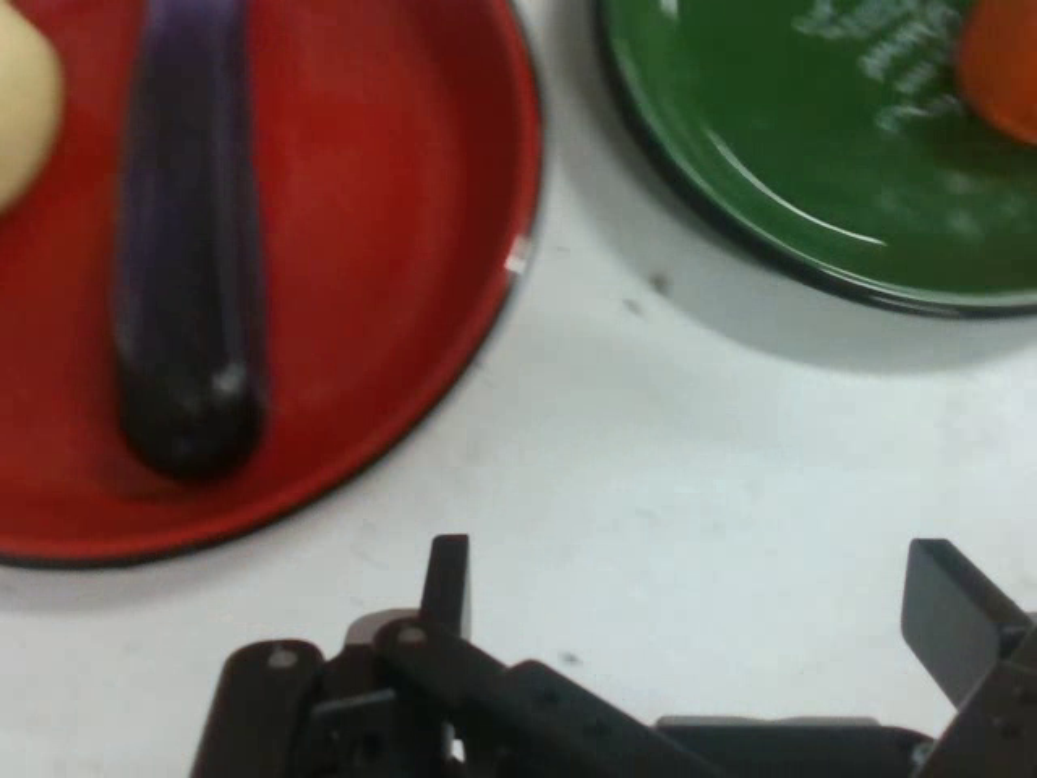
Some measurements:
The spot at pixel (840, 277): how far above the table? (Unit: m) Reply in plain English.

Relative to the table, the height of the spot at pixel (840, 277) is 0.030m.

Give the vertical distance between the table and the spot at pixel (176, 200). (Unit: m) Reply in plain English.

Relative to the table, the height of the spot at pixel (176, 200) is 0.037m.

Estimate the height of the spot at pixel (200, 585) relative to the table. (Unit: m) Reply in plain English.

Relative to the table, the height of the spot at pixel (200, 585) is 0.000m.

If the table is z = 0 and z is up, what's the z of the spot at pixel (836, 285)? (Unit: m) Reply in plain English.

The spot at pixel (836, 285) is 0.028m above the table.

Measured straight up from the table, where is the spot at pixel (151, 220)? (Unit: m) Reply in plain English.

Relative to the table, the height of the spot at pixel (151, 220) is 0.038m.

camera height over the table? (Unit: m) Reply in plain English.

The camera is 0.294m above the table.

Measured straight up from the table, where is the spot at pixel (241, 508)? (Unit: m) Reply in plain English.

The spot at pixel (241, 508) is 0.029m above the table.

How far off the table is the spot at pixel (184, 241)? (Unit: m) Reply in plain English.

The spot at pixel (184, 241) is 0.037m above the table.

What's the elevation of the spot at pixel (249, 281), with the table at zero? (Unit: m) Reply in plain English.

Relative to the table, the height of the spot at pixel (249, 281) is 0.026m.

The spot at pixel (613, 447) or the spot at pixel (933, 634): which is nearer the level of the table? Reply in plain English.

The one that's lower is the spot at pixel (613, 447).

